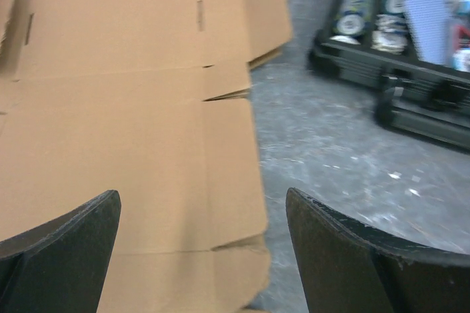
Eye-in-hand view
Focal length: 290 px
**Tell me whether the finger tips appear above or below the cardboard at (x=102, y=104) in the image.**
below

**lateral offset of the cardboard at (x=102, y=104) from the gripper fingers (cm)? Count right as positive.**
-12.8

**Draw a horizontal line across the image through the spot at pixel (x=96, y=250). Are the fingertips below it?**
no

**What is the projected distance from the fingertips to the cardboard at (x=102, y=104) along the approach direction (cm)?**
20.6

